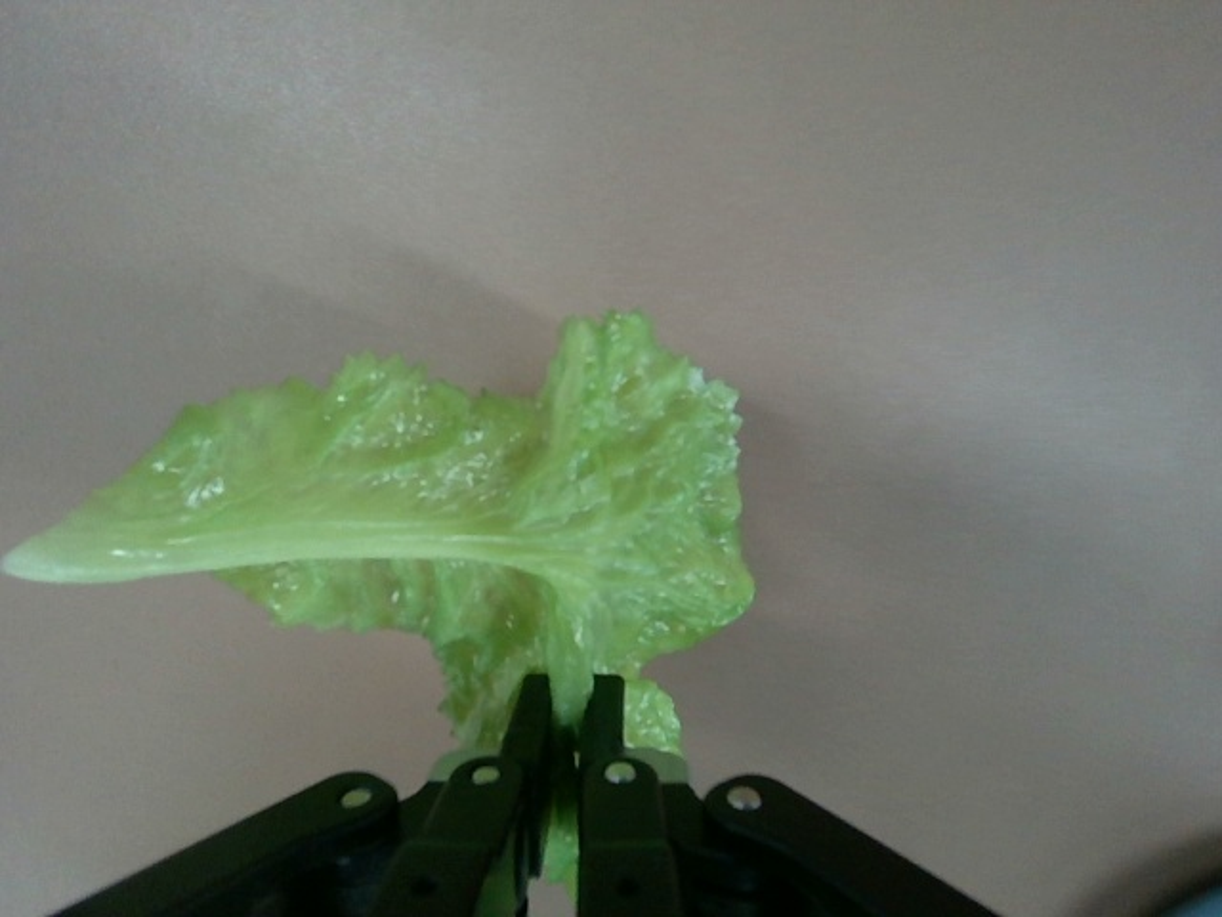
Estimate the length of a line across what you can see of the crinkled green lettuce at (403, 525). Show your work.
Real size ≈ 13.8 cm
Endpoints: (66, 519), (738, 532)
Size in the image = √((738 − 66)² + (532 − 519)²) = 672 px
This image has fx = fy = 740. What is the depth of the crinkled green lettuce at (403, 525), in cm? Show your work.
Depth = focal length × real size / size in the image = 740 × 13.8 / 672 = 15.2 cm
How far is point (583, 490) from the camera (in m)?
0.144
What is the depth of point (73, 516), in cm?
14.7
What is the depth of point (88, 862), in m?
0.288
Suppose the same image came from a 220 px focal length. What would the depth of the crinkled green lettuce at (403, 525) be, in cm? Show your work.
Depth = focal length × real size / size in the image = 220 × 13.8 / 672 = 4.5 cm
